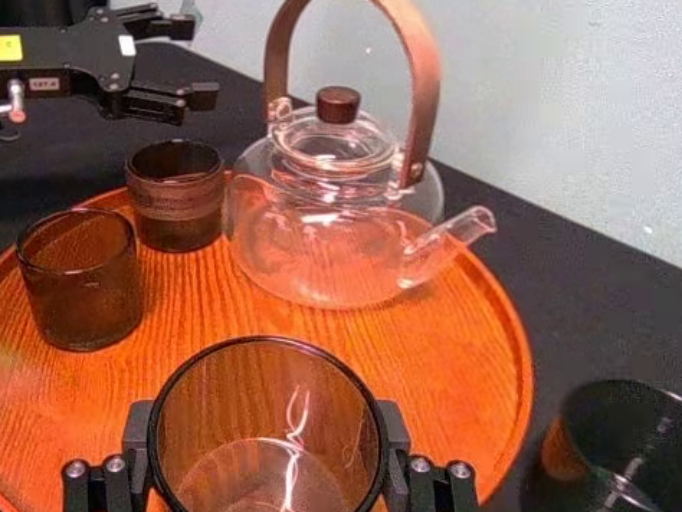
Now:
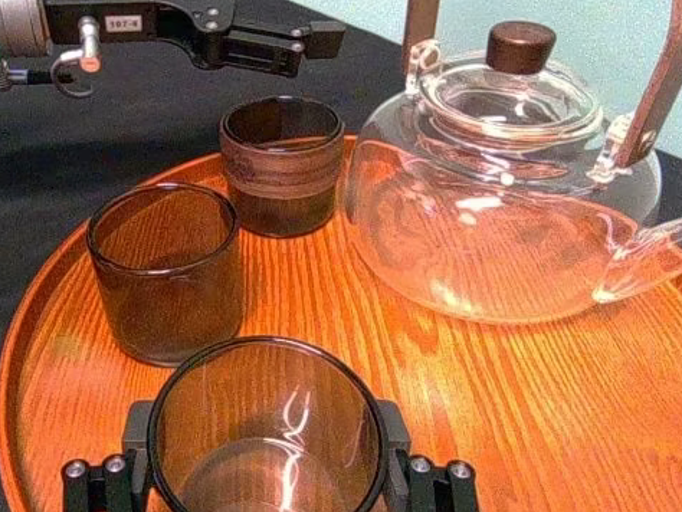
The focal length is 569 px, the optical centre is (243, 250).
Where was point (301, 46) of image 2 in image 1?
[184, 102]
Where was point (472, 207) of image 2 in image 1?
[315, 222]
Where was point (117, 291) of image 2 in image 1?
[42, 297]
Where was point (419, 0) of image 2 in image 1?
[273, 69]
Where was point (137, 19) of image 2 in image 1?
[55, 80]
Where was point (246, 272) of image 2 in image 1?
[149, 280]
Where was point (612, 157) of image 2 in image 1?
[397, 181]
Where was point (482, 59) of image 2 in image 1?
[315, 113]
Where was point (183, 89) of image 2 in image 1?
[102, 132]
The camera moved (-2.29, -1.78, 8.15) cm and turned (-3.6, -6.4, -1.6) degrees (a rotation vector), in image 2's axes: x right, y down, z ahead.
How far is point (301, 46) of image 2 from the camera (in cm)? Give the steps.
In image 1: (184, 102)
Lens distortion: small
With the camera's turn undone = (184, 102) rotated by (3.6, 6.4, 1.6) degrees = (252, 63)
Shift in x = 252 − 301 = -49 px
Pixels from centre = 252 − 243 = 9 px
Depth = (focal length × move right − pixels from centre × move ahead) ÷ shift = (569 × (-2.29) − 9 × 8.15) ÷ (-49) = (-1303.01 − 73.35) ÷ (-49) = -1376.36 ÷ (-49) = 28.1 cm
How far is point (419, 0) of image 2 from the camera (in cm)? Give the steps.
In image 1: (273, 69)
Lens distortion: small
With the camera's turn undone = (273, 69) rotated by (3.6, 6.4, 1.6) degrees = (345, 28)
Shift in x = 345 − 419 = -74 px
Pixels from centre = 345 − 243 = 102 px
Depth = (focal length × move right − pixels from centre × move ahead) ÷ shift = (569 × (-2.29) − 102 × 8.15) ÷ (-74) = (-1303.01 − 831.3) ÷ (-74) = -2134.31 ÷ (-74) = 28.8 cm
